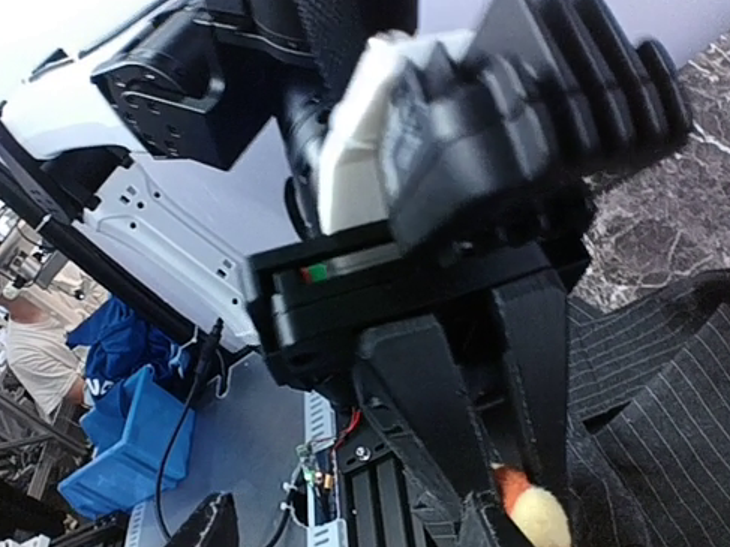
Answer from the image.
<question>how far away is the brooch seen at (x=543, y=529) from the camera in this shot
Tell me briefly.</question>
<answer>The distance from the camera to the brooch seen at (x=543, y=529) is 0.097 m.</answer>
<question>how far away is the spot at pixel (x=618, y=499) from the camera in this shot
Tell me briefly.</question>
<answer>The distance from the camera to the spot at pixel (x=618, y=499) is 0.136 m.</answer>
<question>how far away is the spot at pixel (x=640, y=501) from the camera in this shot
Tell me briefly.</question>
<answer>The distance from the camera to the spot at pixel (x=640, y=501) is 0.244 m.</answer>
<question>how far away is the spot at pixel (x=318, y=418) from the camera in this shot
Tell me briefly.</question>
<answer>The distance from the camera to the spot at pixel (x=318, y=418) is 0.565 m.</answer>
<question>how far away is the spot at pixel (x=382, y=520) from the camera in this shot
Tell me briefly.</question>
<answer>The distance from the camera to the spot at pixel (x=382, y=520) is 0.426 m.</answer>
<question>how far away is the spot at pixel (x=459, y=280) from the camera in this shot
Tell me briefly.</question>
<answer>The distance from the camera to the spot at pixel (x=459, y=280) is 0.122 m.</answer>
